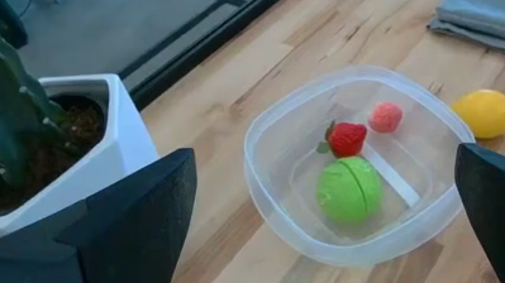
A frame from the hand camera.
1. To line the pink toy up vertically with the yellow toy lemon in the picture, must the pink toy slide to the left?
no
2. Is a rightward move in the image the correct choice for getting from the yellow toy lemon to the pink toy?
no
